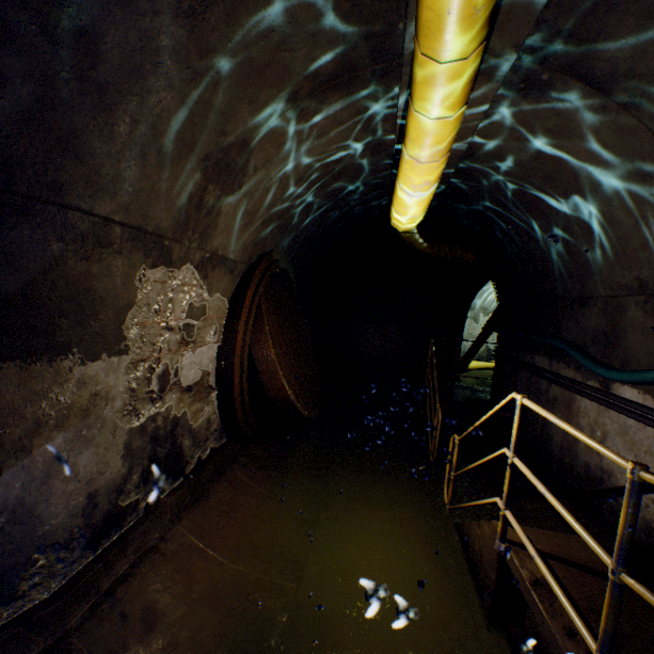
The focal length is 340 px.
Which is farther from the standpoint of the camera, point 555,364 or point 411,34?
point 555,364

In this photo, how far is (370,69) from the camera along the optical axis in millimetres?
2876

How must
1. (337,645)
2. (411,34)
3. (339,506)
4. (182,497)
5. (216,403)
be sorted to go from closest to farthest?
(411,34) < (337,645) < (182,497) < (216,403) < (339,506)

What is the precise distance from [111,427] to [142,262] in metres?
1.29

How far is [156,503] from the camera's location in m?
3.31

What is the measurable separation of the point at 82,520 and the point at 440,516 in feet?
14.1

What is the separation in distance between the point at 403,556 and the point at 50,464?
3674mm

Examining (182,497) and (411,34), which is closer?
(411,34)

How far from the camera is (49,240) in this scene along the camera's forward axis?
1935mm

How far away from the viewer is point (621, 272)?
11.9ft

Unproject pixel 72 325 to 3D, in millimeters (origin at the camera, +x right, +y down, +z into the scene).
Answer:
(-1614, -7, 2145)

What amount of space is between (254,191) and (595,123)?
10.3 feet

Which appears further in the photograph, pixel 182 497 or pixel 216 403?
pixel 216 403

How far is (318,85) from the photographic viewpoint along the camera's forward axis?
288 centimetres

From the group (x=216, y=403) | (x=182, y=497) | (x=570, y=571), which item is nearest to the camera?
(x=570, y=571)

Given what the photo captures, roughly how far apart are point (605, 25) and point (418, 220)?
7.25 feet

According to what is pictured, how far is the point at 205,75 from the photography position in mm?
2197

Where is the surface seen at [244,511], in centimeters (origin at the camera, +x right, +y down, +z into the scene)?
(-99, 221, 405)

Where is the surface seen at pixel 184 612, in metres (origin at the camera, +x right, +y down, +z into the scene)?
(-1.15, 2.30, 2.72)

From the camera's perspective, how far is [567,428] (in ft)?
7.01

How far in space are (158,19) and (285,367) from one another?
12.6 feet

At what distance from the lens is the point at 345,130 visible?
12.1 feet

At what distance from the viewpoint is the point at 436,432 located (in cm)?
586
